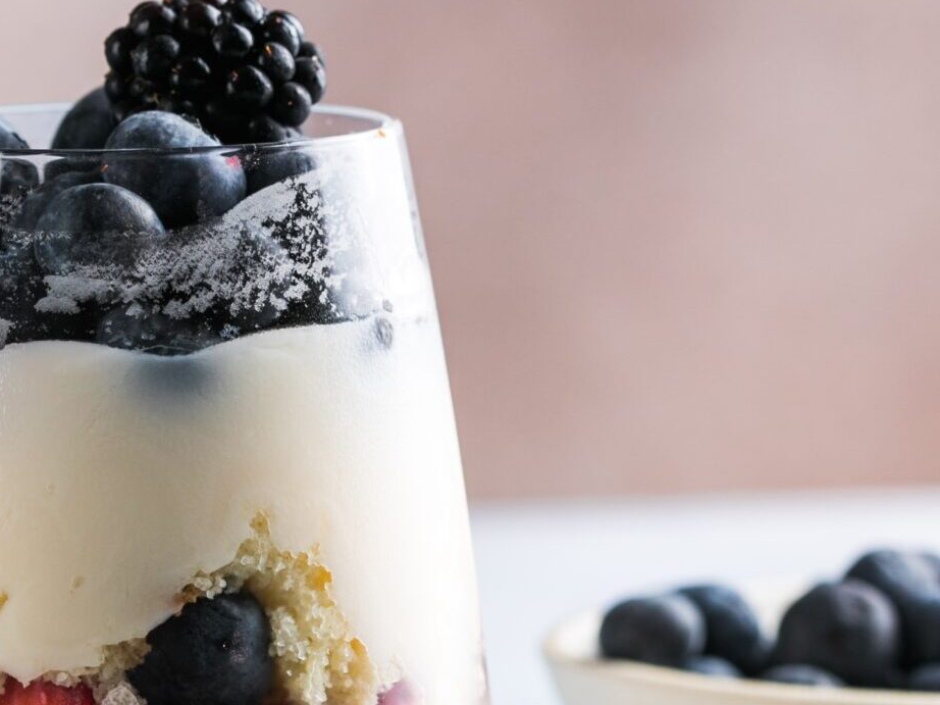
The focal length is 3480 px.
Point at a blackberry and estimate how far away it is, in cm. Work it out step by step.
Position in the image: (216, 64)
Opposite edges: (104, 45), (324, 86)
Span in the image = √((324 − 104)² + (86 − 45)²) = 224 px
Real span ≈ 2.4 cm
Depth = focal length × real span ÷ span in the image = 3480 × 2.4 ÷ 224 = 37.3 cm
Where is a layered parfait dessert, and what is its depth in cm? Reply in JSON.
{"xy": [132, 637], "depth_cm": 35.9}
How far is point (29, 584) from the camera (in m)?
0.361
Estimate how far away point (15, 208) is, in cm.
35.9
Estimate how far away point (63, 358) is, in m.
0.359
